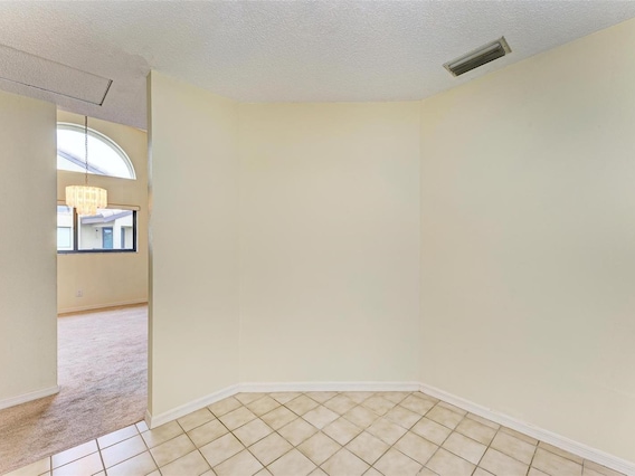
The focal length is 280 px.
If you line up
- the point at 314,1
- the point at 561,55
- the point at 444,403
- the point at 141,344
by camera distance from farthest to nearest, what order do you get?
the point at 141,344 > the point at 444,403 > the point at 561,55 > the point at 314,1

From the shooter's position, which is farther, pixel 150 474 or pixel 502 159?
pixel 502 159

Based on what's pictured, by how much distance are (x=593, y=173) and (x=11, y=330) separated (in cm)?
433

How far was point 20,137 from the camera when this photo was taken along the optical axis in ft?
7.91

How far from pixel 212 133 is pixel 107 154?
4514 millimetres

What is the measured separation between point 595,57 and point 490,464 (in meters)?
2.50

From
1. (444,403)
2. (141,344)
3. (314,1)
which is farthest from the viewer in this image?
(141,344)

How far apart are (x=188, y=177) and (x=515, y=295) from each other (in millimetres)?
2590

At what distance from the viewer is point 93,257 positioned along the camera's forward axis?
5.47 meters

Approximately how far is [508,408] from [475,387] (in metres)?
0.23

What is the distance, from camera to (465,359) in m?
2.17

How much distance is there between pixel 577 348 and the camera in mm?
1679

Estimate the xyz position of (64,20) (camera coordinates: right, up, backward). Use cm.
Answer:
(-137, 119, -159)

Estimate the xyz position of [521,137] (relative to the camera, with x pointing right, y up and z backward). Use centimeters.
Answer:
(142, 70, -189)

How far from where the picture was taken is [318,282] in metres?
2.49

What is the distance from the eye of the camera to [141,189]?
19.2 ft

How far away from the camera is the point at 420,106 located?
7.94 feet

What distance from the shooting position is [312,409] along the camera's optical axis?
222cm

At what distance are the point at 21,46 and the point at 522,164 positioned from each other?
3311 millimetres

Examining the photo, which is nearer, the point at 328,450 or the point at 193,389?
the point at 328,450

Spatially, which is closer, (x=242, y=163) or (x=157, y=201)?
(x=157, y=201)

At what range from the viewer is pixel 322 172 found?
2488 millimetres

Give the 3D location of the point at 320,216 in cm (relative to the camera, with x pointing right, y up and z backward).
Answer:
(3, 19, -249)
